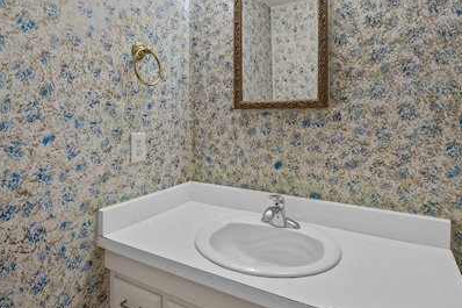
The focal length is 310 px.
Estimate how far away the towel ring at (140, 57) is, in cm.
135.9
